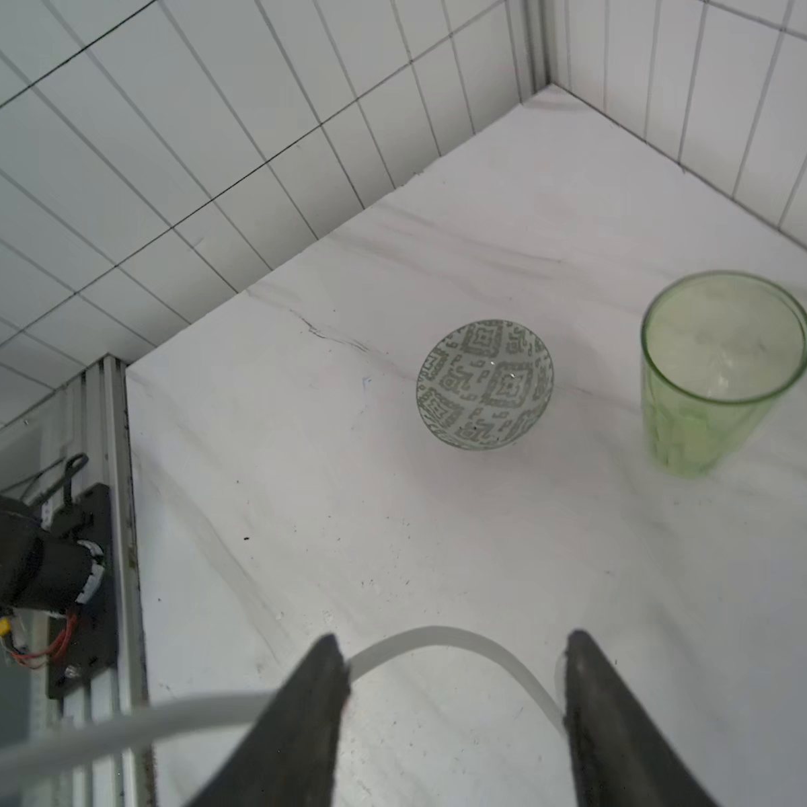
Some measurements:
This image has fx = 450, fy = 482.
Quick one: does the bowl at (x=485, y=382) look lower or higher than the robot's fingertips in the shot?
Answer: higher
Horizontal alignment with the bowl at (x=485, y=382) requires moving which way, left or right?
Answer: right
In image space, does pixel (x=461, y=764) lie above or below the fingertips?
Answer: below
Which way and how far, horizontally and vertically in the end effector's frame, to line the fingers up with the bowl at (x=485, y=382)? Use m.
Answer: 0.027 right and 0.085 down
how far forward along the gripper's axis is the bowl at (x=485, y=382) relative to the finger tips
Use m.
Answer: 0.326
